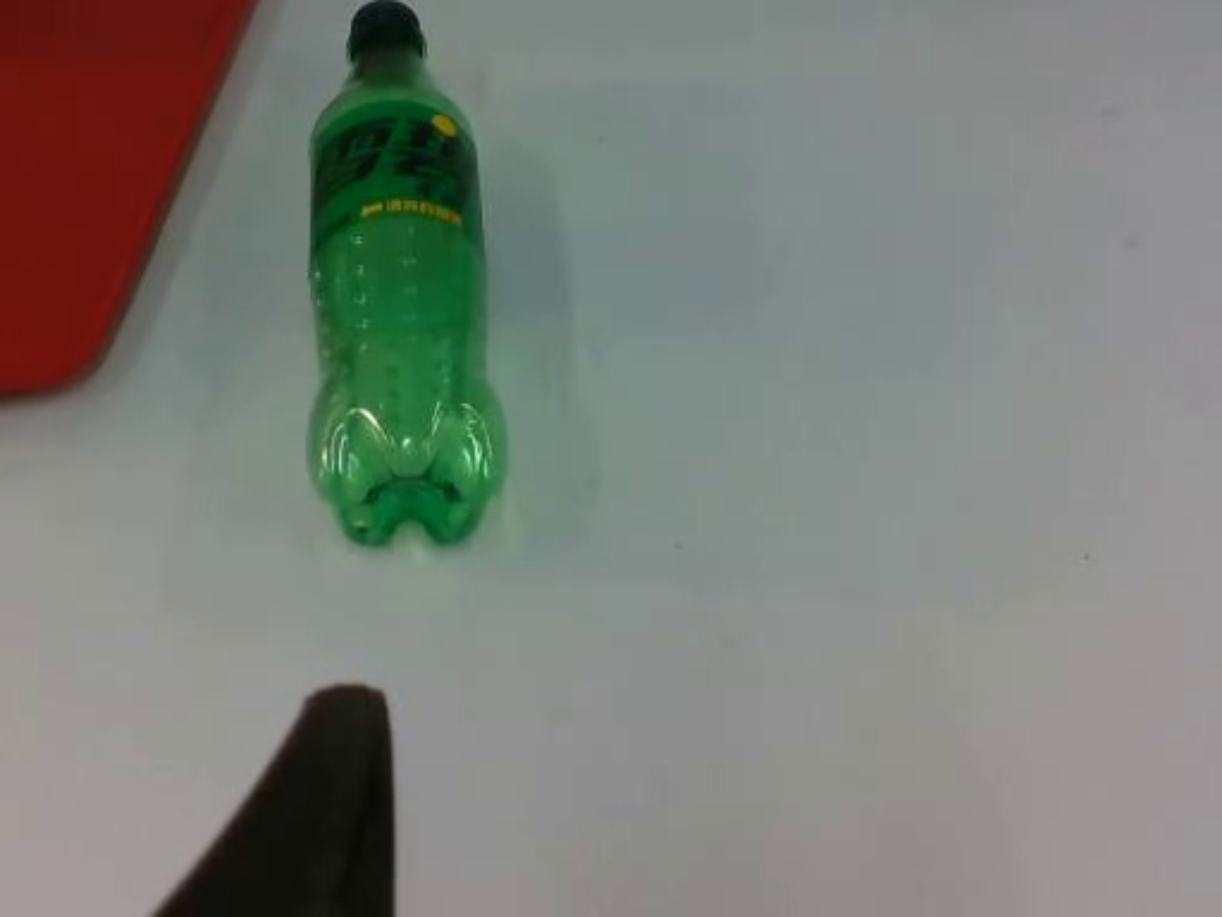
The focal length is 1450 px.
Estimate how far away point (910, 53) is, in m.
0.620
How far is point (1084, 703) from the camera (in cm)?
42.3
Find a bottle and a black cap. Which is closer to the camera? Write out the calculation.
Bottle: pixel (406, 433), depth ≈ 43.9 cm
Black cap: pixel (387, 22), depth ≈ 57.4 cm
Depths: 43.9 < 57.4
Closer to the camera: bottle
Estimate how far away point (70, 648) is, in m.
0.443
